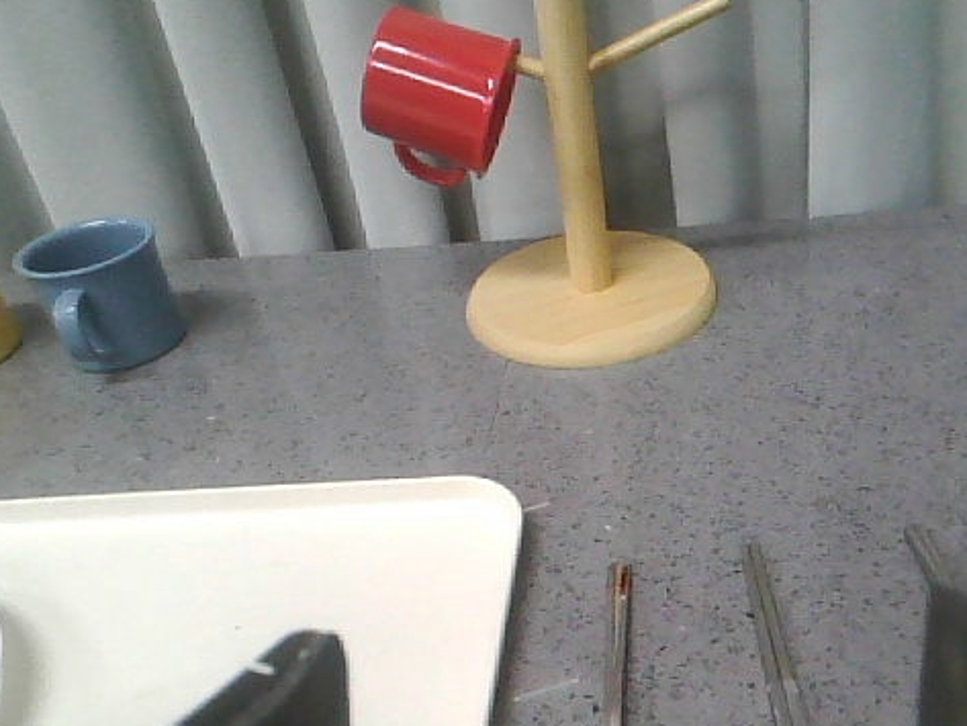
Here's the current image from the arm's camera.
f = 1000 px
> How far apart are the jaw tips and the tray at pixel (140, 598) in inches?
14.7 inches.
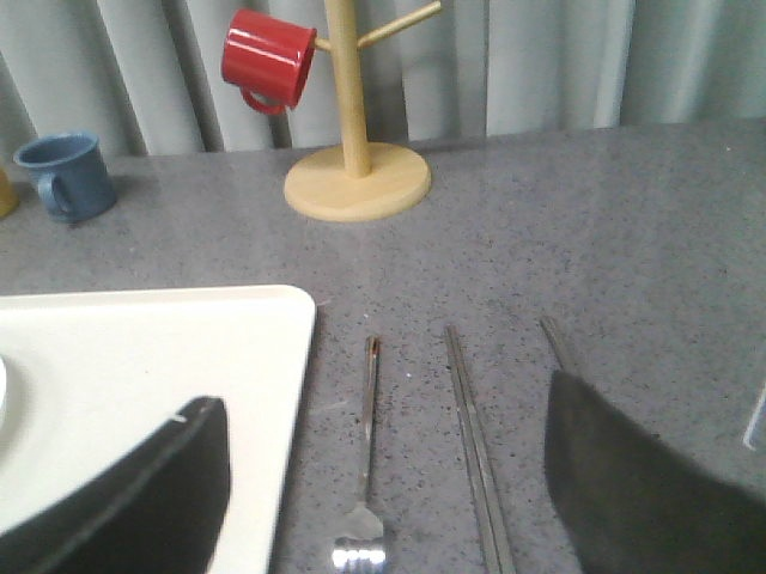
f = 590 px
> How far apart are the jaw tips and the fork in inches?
8.3 inches.
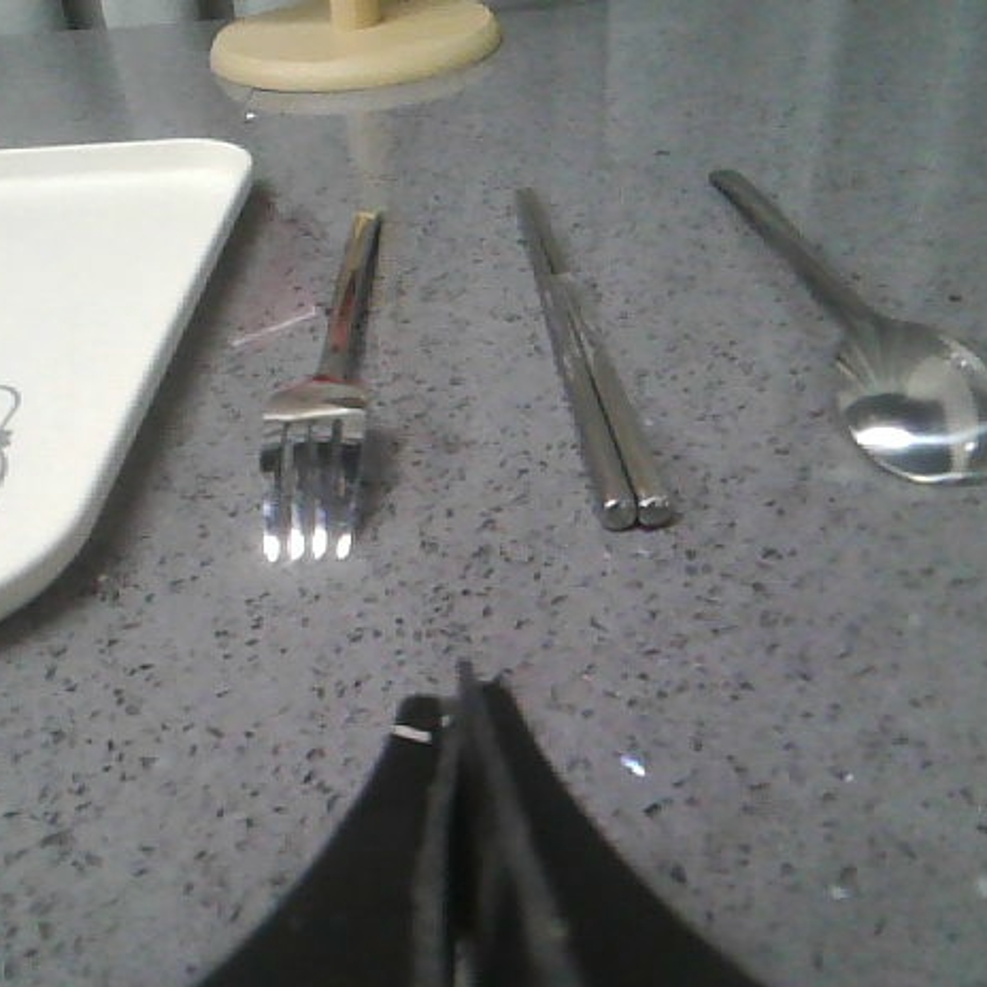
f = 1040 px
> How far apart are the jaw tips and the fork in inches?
5.1 inches.
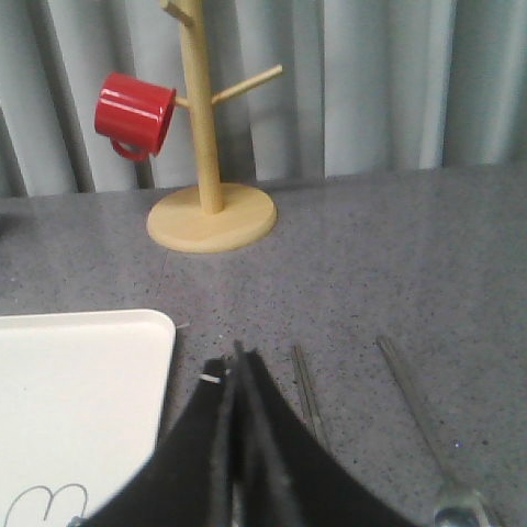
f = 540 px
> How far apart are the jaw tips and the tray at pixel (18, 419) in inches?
12.9 inches.
